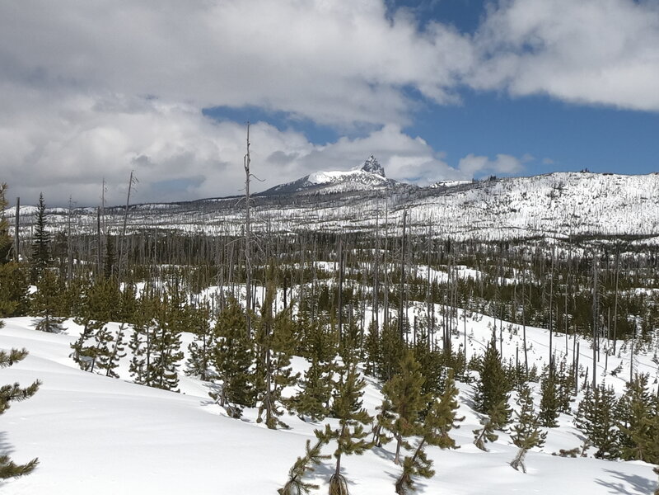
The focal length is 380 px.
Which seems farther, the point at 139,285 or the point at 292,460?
the point at 139,285

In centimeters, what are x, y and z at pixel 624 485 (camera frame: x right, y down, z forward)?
(684, 551, 881)

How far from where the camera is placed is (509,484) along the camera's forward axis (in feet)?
28.4

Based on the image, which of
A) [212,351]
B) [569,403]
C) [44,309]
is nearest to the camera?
[212,351]

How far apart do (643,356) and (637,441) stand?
2357 inches

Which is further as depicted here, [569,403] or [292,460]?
[569,403]

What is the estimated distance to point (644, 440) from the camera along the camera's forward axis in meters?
9.84

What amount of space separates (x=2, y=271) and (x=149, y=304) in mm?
14560

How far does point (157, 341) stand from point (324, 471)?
11957 millimetres

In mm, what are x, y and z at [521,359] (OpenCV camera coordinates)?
(26094, 15142, 51594)

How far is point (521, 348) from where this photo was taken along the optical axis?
54.5 metres

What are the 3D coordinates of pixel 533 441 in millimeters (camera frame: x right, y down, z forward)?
(5545, 5276, 10344)

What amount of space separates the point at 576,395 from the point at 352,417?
4443 centimetres

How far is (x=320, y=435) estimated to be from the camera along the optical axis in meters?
6.77

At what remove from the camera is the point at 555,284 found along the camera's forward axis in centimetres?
7944

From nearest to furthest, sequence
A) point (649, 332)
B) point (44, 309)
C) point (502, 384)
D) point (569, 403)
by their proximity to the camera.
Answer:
point (44, 309) < point (502, 384) < point (569, 403) < point (649, 332)

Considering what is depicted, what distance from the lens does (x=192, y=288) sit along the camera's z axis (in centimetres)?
6856

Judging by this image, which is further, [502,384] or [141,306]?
[502,384]

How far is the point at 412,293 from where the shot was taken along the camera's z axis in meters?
68.4

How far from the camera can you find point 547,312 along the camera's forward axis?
227 ft

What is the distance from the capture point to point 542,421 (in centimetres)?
2622

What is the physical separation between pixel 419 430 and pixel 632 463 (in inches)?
329

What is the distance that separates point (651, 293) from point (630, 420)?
7870cm
